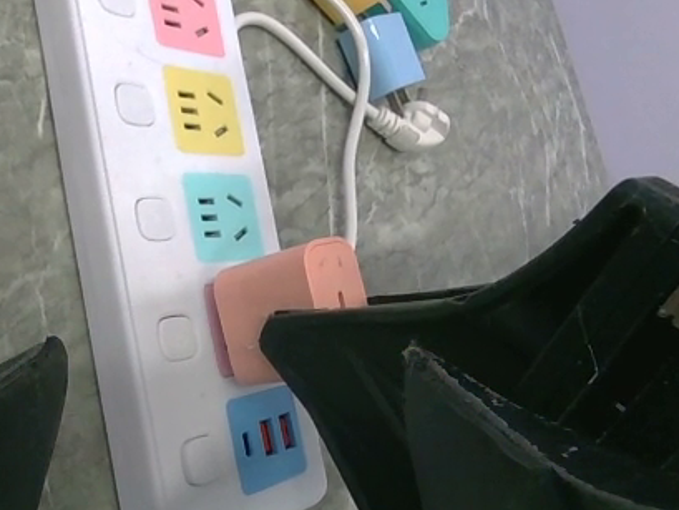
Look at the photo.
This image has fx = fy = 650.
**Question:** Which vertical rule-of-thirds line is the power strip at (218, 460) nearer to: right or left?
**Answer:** left

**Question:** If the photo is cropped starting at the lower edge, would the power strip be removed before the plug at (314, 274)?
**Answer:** yes

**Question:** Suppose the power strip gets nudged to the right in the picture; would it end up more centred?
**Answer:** yes

